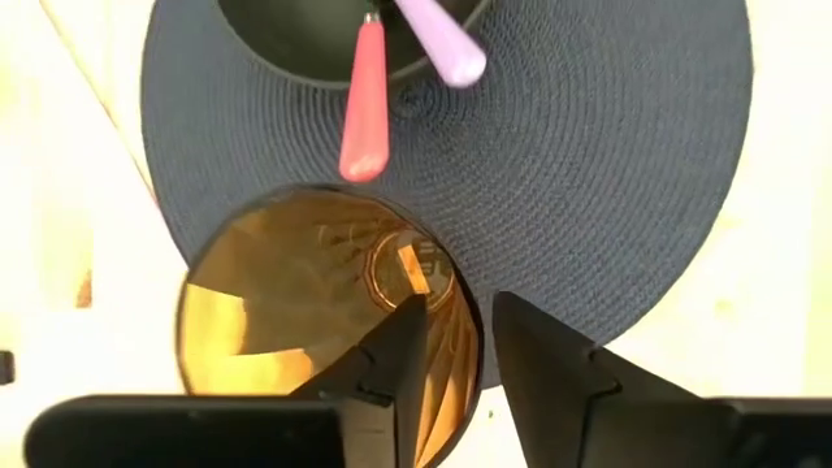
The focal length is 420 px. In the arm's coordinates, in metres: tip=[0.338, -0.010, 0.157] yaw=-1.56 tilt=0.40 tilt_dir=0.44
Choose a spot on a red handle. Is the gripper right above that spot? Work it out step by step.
Red handle: at (365, 144)
Going straight down, the gripper lands at: (479, 268)
Gap right in the image ≈ -0.036 m
Gap up in the image ≈ 0.051 m
Image right, in the arm's axes = (cos(yaw), sin(yaw)) = (cos(-1.56), sin(-1.56)) = (0.011, -1.000)
Image up, in the arm's axes = (-sin(yaw), cos(yaw)) = (1.000, 0.011)
Move = gap right × image right + gap up × image up = -0.036 × (0.011, -1.000) + 0.051 × (1.000, 0.011) = (0.051, 0.037) m
New position = tip + move = (0.338, -0.010) + (0.051, 0.037) = (0.389, 0.027) m
Distance to move = √(0.051² + 0.037²) = 0.063 m
Lined up (within 0.02 m)? 0.063 ≥ 0.02, so no
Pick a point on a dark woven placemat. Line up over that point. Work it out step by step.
Dark woven placemat: at (562, 167)
Going straight down, the gripper lands at: (479, 268)
Gap right in the image ≈ 0.049 m
Gap up in the image ≈ 0.060 m
Image right, in the arm's axes = (cos(yaw), sin(yaw)) = (cos(-1.56), sin(-1.56)) = (0.011, -1.000)
Image up, in the arm's axes = (-sin(yaw), cos(yaw)) = (1.000, 0.011)
Move = gap right × image right + gap up × image up = 0.049 × (0.011, -1.000) + 0.060 × (1.000, 0.011) = (0.061, -0.048) m
New position = tip + move = (0.338, -0.010) + (0.061, -0.048) = (0.399, -0.058) m
Distance to move = √(0.061² + (-0.048)²) = 0.078 m
Lined up before the move (within 0.02 m)? 0.078 ≥ 0.02, so no
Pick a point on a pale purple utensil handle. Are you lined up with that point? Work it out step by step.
Pale purple utensil handle: at (455, 52)
Going straight down, the gripper lands at: (479, 268)
Gap right in the image ≈ -0.005 m
Gap up in the image ≈ 0.090 m
Image right, in the arm's axes = (cos(yaw), sin(yaw)) = (cos(-1.56), sin(-1.56)) = (0.011, -1.000)
Image up, in the arm's axes = (-sin(yaw), cos(yaw)) = (1.000, 0.011)
Move = gap right × image right + gap up × image up = -0.005 × (0.011, -1.000) + 0.090 × (1.000, 0.011) = (0.090, 0.006) m
New position = tip + move = (0.338, -0.010) + (0.090, 0.006) = (0.428, -0.004) m
Distance to move = √(0.090² + 0.006²) = 0.090 m
Lined up (within 0.02 m)? 0.090 ≥ 0.02, so no
